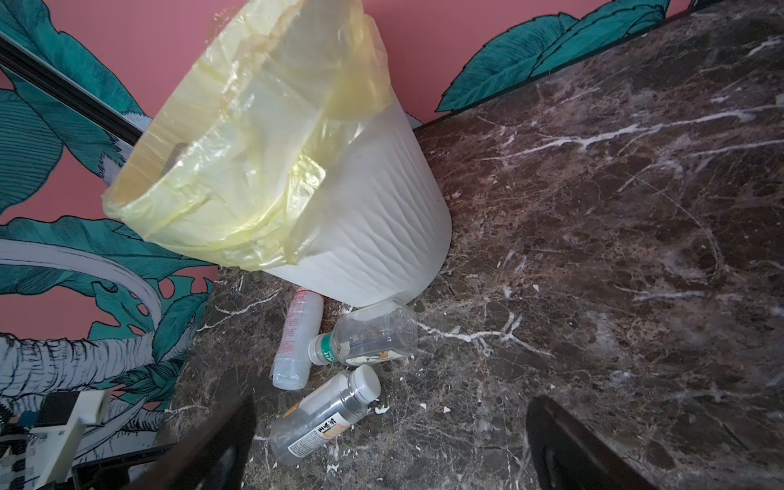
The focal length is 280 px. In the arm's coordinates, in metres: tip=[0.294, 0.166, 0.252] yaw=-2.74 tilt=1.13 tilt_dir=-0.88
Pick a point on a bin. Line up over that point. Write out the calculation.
Bin: at (373, 237)
Going straight down, the gripper lands at: (518, 433)
Offset right in the image ≈ -0.072 m
Offset up in the image ≈ 0.149 m
Image right, in the arm's axes = (cos(yaw), sin(yaw)) = (cos(-2.74), sin(-2.74)) = (-0.920, -0.391)
Image up, in the arm's axes = (-sin(yaw), cos(yaw)) = (0.391, -0.920)
Move = offset right × image right + offset up × image up = -0.072 × (-0.920, -0.391) + 0.149 × (0.391, -0.920) = (0.124, -0.109) m
Target = tip + move = (0.294, 0.166) + (0.124, -0.109) = (0.418, 0.057) m
Distance to move = √(0.124² + (-0.109)²) = 0.165 m
Already lined up (within 0.02 m)? 0.165 ≥ 0.02, so no
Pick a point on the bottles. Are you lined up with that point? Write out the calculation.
Bottles: at (323, 419)
Going straight down, the gripper lands at: (518, 433)
Offset right in the image ≈ -0.205 m
Offset up in the image ≈ 0.014 m
Image right, in the arm's axes = (cos(yaw), sin(yaw)) = (cos(-2.74), sin(-2.74)) = (-0.920, -0.391)
Image up, in the arm's axes = (-sin(yaw), cos(yaw)) = (0.391, -0.920)
Move = offset right × image right + offset up × image up = -0.205 × (-0.920, -0.391) + 0.014 × (0.391, -0.920) = (0.194, 0.067) m
Target = tip + move = (0.294, 0.166) + (0.194, 0.067) = (0.488, 0.233) m
Distance to move = √(0.194² + 0.067²) = 0.205 m
Lined up (within 0.02 m)? 0.205 ≥ 0.02, so no
